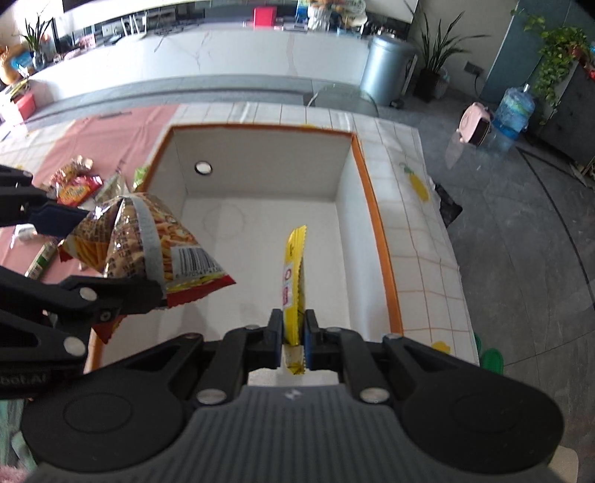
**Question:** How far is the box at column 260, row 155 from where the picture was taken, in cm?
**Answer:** 32.4 cm

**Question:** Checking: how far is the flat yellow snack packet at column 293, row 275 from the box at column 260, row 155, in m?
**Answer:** 0.231 m

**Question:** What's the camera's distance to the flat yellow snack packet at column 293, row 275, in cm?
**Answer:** 13.6 cm

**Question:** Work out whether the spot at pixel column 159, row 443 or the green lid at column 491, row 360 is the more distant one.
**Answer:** the green lid at column 491, row 360

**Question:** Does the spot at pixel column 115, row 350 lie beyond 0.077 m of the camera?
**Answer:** yes

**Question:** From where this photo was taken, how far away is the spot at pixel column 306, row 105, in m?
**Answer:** 1.300 m

